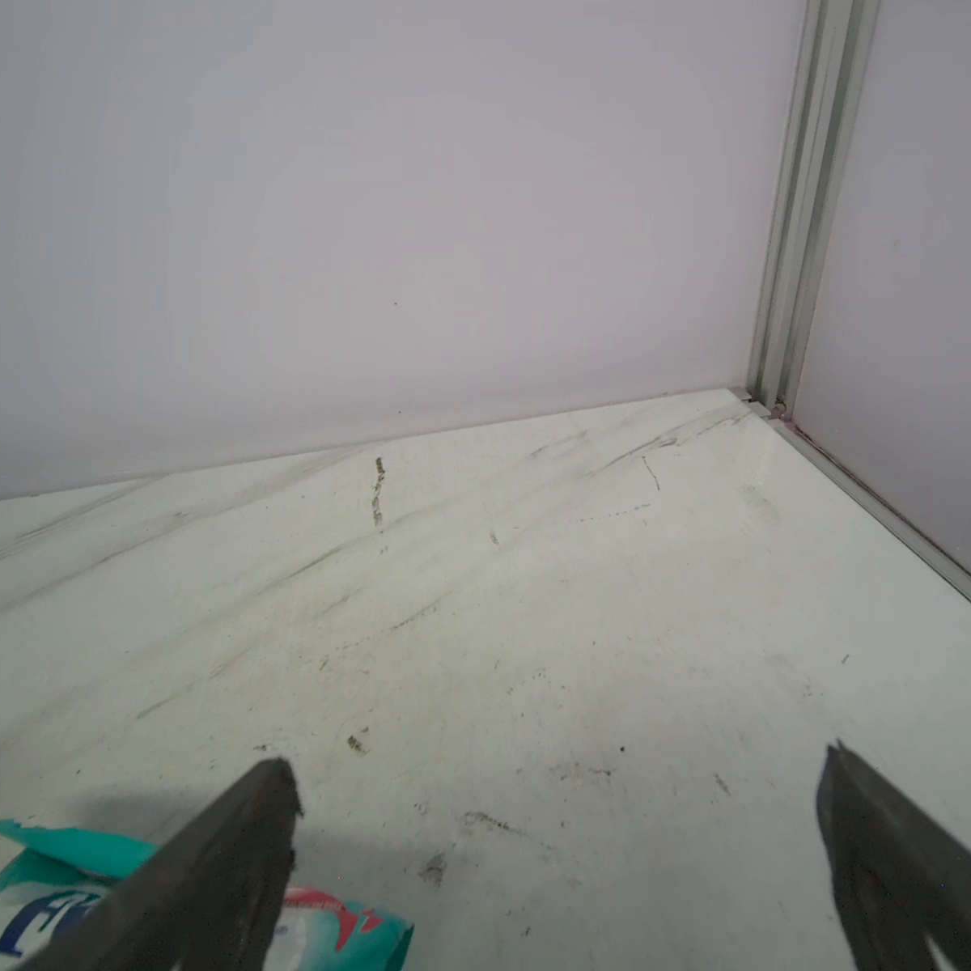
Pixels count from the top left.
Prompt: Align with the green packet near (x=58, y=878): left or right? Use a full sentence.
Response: In the photo, the green packet near (x=58, y=878) is found to the left of the gripper.

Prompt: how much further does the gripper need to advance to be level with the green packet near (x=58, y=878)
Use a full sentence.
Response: The axial distance from the jaws to the green packet near (x=58, y=878) is 0.03 metres.

